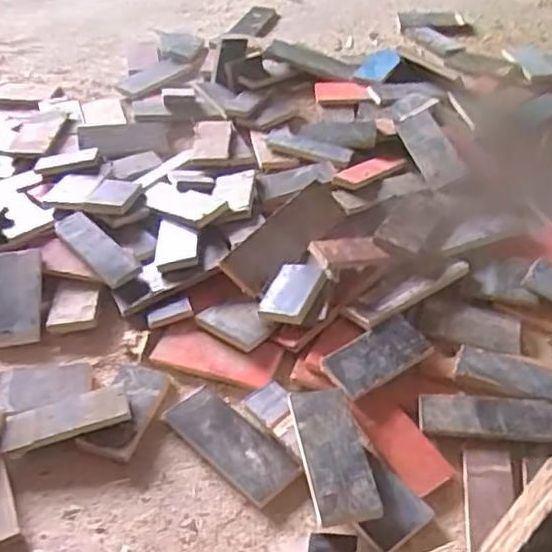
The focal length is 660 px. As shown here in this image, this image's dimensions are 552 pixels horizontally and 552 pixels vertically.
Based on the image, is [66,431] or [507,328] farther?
[507,328]

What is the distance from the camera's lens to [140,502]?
0.67m

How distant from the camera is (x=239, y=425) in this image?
28.80 inches

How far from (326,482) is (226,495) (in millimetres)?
110

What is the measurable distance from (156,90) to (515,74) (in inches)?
28.40

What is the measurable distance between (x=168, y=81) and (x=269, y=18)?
0.45 metres

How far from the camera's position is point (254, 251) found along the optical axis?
2.881ft

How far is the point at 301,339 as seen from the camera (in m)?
0.81

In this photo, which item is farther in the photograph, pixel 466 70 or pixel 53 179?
pixel 466 70

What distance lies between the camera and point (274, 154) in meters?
1.12

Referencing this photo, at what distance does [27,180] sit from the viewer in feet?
3.57

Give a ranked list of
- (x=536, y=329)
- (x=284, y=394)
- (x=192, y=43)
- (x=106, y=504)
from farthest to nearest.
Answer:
(x=192, y=43)
(x=536, y=329)
(x=284, y=394)
(x=106, y=504)

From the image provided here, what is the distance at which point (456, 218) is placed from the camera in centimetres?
94.9

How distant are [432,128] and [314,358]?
0.57 m

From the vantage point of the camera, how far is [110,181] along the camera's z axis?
1045mm

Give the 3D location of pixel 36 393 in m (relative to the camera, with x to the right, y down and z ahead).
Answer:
(-0.274, 0.134, 0.748)

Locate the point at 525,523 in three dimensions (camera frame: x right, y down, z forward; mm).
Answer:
(91, 90, 235)

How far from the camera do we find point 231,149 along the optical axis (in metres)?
1.11

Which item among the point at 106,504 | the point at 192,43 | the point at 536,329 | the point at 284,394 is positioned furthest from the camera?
the point at 192,43

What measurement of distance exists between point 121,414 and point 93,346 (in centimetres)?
14.1

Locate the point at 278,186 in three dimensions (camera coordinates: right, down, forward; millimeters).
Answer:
(4, -138, 1020)

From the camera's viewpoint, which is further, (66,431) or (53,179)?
(53,179)

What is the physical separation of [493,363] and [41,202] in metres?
0.70
